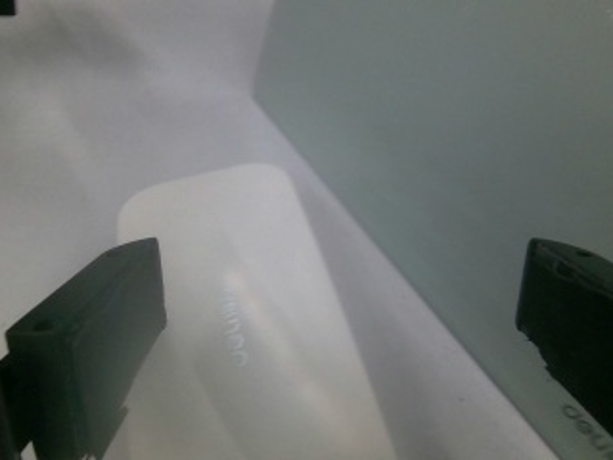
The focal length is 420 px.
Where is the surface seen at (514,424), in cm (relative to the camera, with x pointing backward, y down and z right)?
(-12.4, 5.8, 6.2)

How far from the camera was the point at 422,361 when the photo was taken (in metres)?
0.136

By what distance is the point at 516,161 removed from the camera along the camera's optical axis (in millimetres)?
110

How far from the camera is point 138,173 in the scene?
0.184m

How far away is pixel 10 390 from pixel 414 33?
131mm

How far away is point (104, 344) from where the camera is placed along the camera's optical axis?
0.229ft

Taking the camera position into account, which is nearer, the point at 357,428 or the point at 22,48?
the point at 357,428

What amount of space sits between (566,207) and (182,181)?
0.425ft

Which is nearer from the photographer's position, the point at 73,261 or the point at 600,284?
the point at 600,284

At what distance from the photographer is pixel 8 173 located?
18.6cm

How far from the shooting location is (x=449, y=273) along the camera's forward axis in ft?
0.447

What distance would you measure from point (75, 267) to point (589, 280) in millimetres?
162

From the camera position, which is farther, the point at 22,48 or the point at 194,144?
the point at 22,48

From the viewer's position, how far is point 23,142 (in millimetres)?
196

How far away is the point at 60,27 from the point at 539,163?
0.912 ft

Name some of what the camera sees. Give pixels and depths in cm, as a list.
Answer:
- panel (493, 144): 11.4 cm

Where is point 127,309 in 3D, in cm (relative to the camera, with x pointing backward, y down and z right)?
(-7.9, 1.5, -3.4)

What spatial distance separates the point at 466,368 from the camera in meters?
0.134
